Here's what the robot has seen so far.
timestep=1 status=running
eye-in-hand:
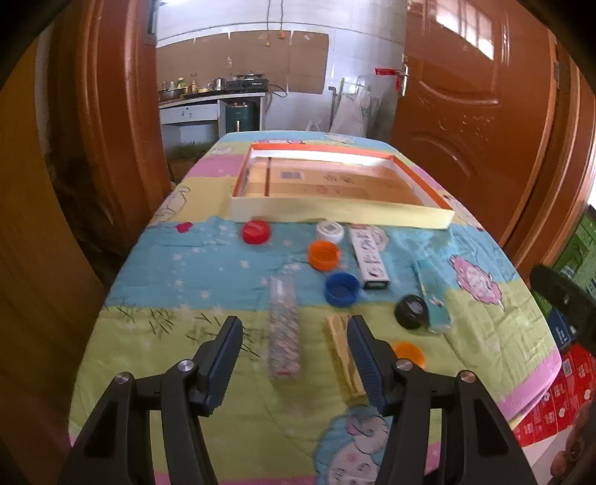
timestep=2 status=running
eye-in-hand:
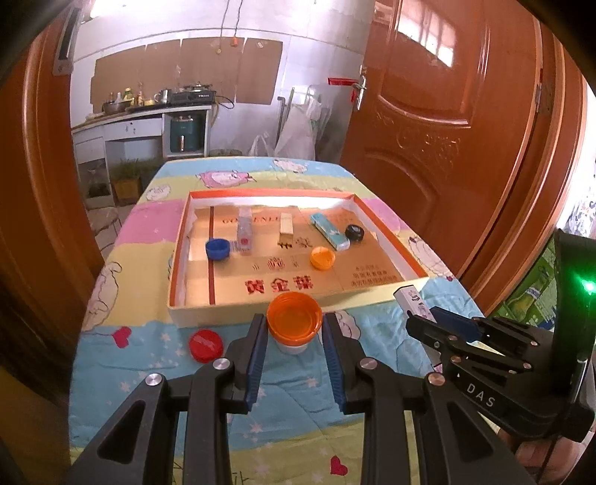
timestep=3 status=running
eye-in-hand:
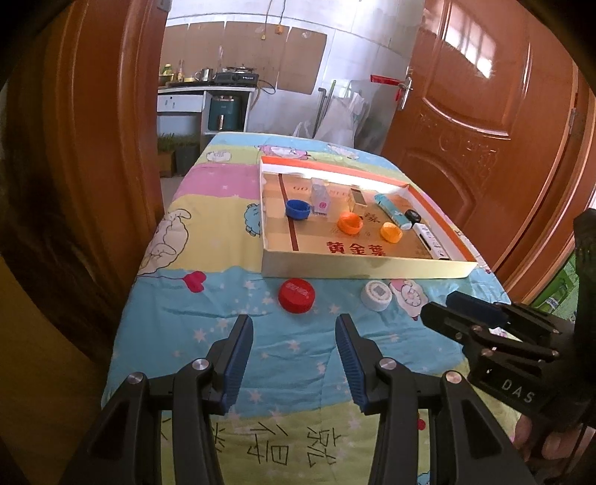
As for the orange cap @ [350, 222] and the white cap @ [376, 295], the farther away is the orange cap.
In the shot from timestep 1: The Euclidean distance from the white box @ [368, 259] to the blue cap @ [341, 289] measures 4.5 cm.
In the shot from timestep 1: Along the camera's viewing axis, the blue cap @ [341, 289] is 19.2 cm out.
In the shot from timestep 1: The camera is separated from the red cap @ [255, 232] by 23.0 cm.
